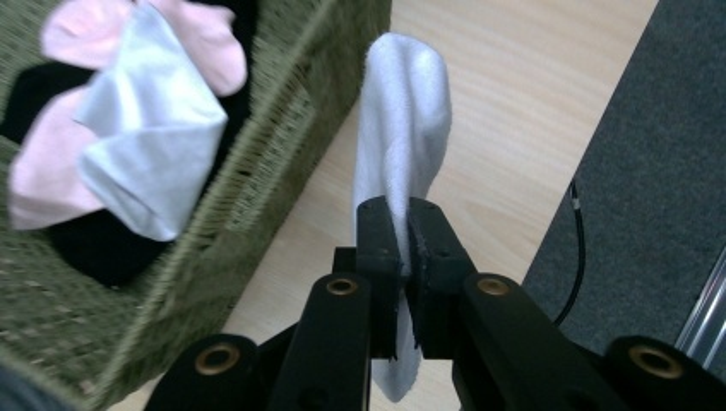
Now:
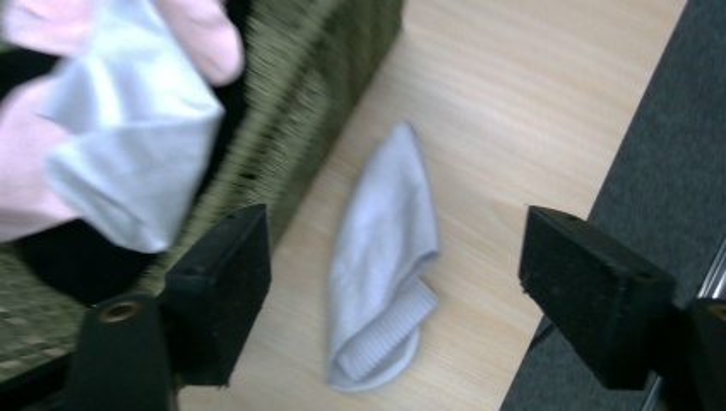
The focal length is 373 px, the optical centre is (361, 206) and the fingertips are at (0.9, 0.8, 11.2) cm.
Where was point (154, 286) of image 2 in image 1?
[163, 271]
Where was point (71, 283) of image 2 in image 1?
[93, 266]
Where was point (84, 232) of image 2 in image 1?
[107, 221]
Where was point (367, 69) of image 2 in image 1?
[355, 84]
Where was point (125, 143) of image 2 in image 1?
[144, 145]
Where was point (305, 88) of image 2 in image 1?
[298, 100]
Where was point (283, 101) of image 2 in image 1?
[272, 113]
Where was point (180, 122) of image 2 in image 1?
[191, 127]
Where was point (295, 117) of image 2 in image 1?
[292, 124]
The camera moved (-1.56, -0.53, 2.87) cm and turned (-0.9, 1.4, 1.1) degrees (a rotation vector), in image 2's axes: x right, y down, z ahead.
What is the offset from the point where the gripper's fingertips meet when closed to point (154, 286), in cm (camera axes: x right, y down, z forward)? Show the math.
Same point in image 1: (163, 271)
Lens distortion: small
With the camera's turn undone = (163, 271) rotated by (0.9, -1.4, -1.1) degrees = (153, 270)
Shift in y = 270 - 286 = -16 px
Pixels from centre = 270 - 206 = 64 px
Depth = (focal length * move down - pixels from centre * move ahead) / shift = (373 * (-0.53) - 64 * 2.87) / (-16) = (-197.69 - 183.68) / (-16) = -381.37 / (-16) = 23.8 cm
Right of the camera: about -13.3 cm
Down from the camera: about 5.2 cm
From the fingertips = (right, down, depth) - fingertips = (-13.3, 5.2, 23.8) - (0.9, 0.8, 11.2) = (-14.2, 4.4, 12.6) cm
Is that point where the fingertips would close? no
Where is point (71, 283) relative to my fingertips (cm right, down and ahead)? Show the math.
Same point in image 1: (93, 266)
Lens distortion: small
With the camera's turn undone = (93, 266) rotated by (0.9, -1.4, -1.1) degrees = (81, 266)
Shift in y = 266 - 283 = -17 px
Pixels from centre = 266 - 206 = 60 px
Depth = (focal length * move down - pixels from centre * move ahead) / shift = (373 * (-0.53) - 60 * 2.87) / (-17) = (-197.69 - 172.2) / (-17) = -369.89 / (-17) = 21.8 cm
Right of the camera: about -17.2 cm
Down from the camera: about 4.6 cm
From the fingertips = (right, down, depth) - fingertips = (-17.2, 4.6, 21.8) - (0.9, 0.8, 11.2) = (-18.1, 3.8, 10.6) cm
Is that point where the fingertips would close? no
